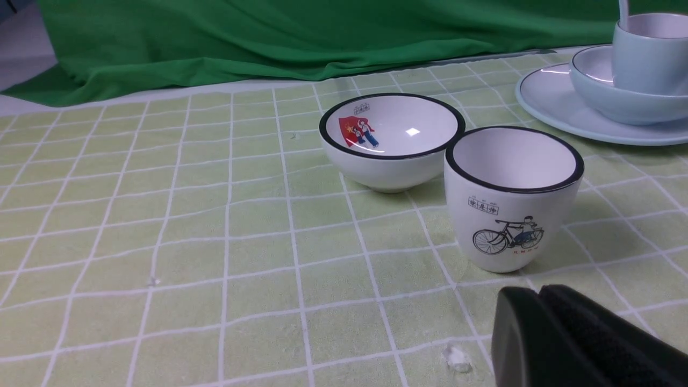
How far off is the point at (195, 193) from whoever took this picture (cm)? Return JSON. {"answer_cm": 40.4}
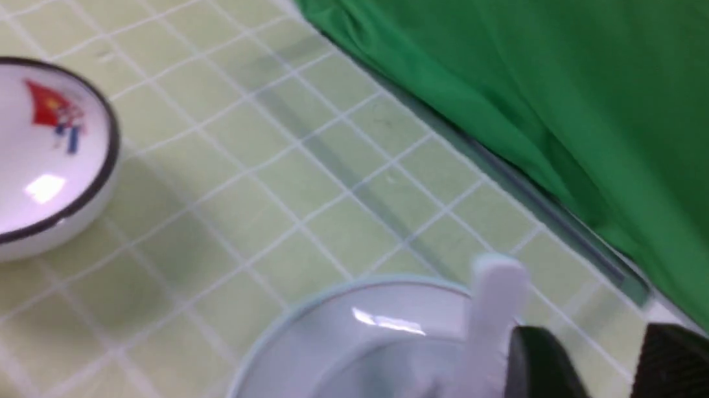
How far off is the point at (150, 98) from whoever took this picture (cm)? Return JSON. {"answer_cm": 39.7}
